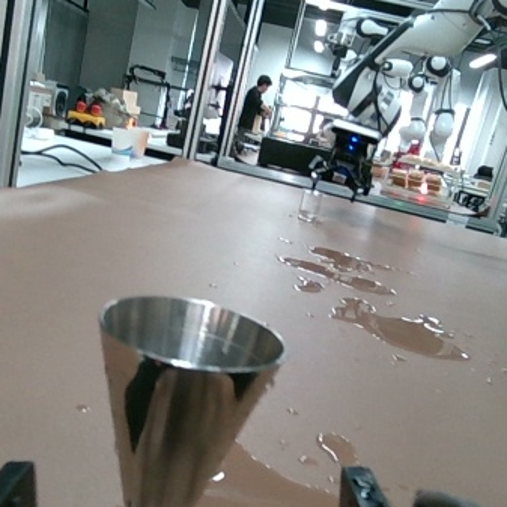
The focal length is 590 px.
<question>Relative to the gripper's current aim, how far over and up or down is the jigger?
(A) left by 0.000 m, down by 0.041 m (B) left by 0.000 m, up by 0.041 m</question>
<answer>B</answer>
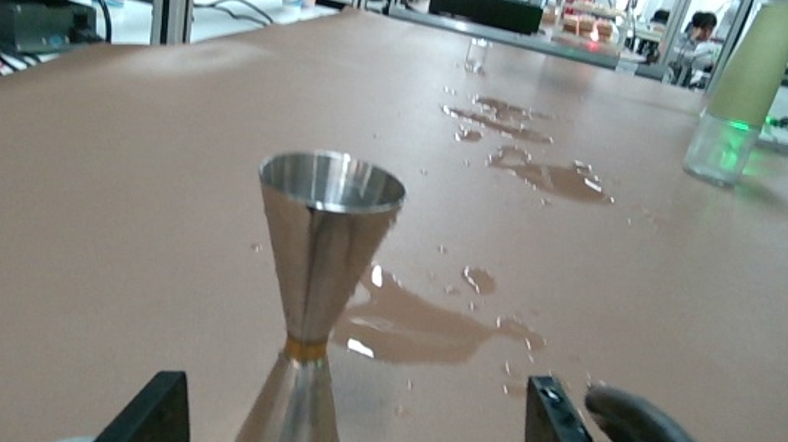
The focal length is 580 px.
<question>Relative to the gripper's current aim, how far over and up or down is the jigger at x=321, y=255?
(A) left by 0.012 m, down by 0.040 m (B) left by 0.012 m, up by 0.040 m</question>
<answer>B</answer>
